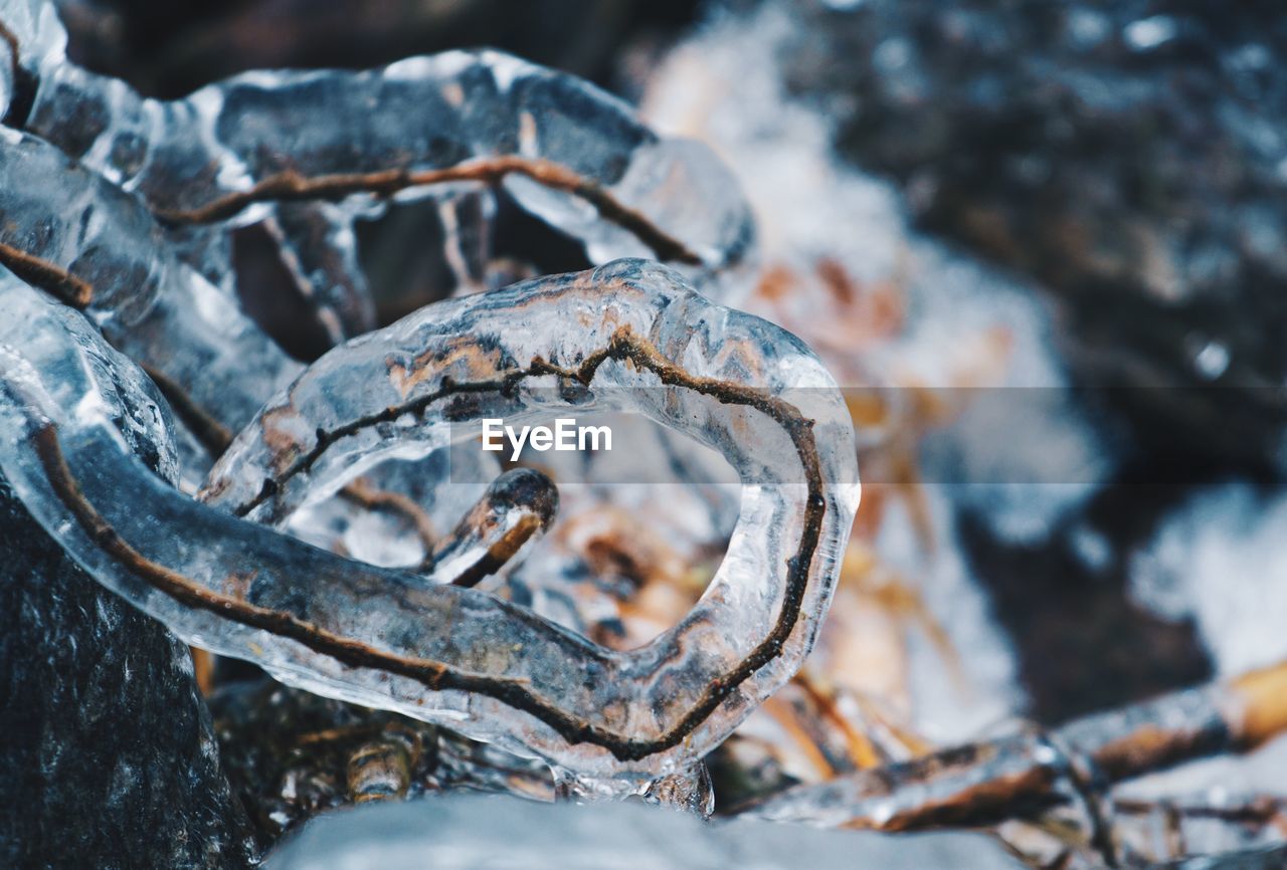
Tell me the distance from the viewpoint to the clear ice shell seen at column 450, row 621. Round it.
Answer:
That's 24 cm.
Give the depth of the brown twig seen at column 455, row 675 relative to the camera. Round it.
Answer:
Roughly 24 cm.
